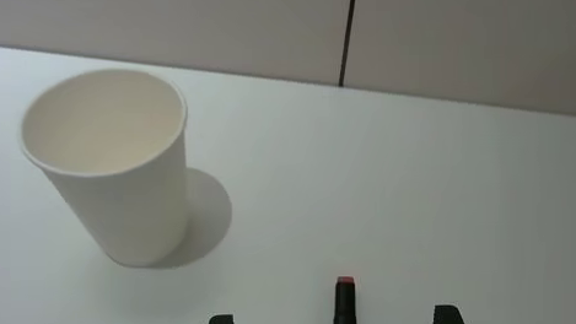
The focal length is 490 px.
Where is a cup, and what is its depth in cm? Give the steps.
Pixel: (102, 133)
Edges: (103, 70), (105, 252)
Size in pixels = √((105 − 103)² + (252 − 70)²) = 182 px
True size ≈ 11.7 cm
Depth = focal length × true size / size in pixels = 490 × 11.7 / 182 = 31.5 cm
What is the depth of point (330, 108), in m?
0.459
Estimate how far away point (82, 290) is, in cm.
32.6
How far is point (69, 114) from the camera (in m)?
0.290
